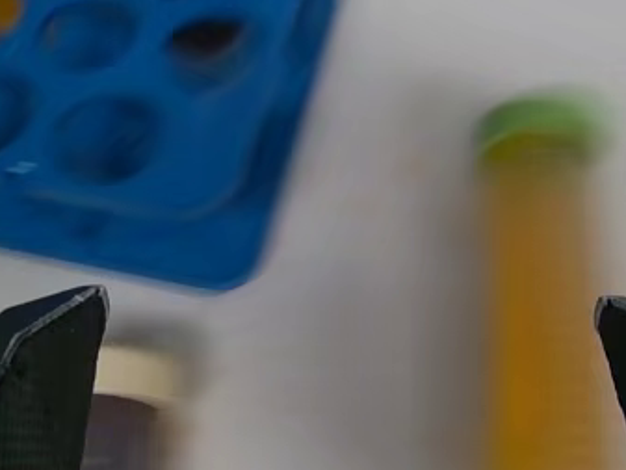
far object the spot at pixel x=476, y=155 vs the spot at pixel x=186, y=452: the spot at pixel x=476, y=155
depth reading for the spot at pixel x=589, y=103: 232 mm
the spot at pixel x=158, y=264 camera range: 215 mm
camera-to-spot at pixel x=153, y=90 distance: 192 mm
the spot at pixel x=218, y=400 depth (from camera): 197 mm
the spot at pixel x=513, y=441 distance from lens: 173 mm
